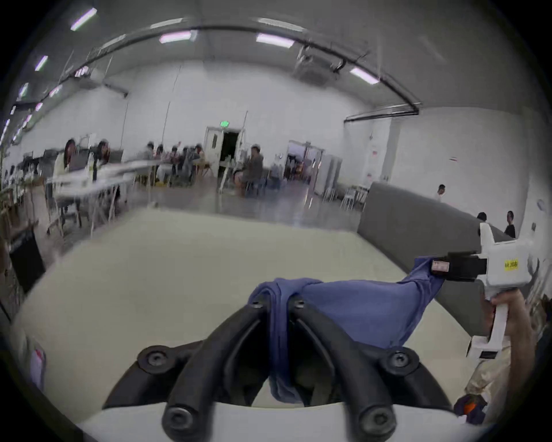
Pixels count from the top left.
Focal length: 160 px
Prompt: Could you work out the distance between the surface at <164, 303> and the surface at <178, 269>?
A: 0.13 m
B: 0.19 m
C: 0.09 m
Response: B

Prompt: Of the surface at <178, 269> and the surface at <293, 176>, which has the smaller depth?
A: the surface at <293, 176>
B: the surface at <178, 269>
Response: B

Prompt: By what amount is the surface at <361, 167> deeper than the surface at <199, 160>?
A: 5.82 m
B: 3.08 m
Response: B

